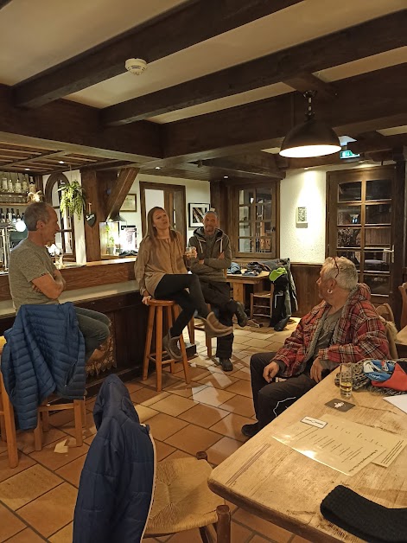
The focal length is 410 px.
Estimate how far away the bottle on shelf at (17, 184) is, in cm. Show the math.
Edges: (18, 176), (18, 193)
True size ≈ 22.6 cm
Size in pixels = 193 − 176 = 17 px
Depth = focal length × true size ÷ size in pixels = 410 × 22.6 ÷ 17 = 545.1 cm
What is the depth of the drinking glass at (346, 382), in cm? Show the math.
Edges: (346, 363), (346, 397)
True size ≈ 13.6 cm
Size in pixels = 397 − 363 = 34 px
Depth = focal length × true size ÷ size in pixels = 410 × 13.6 ÷ 34 = 164.0 cm
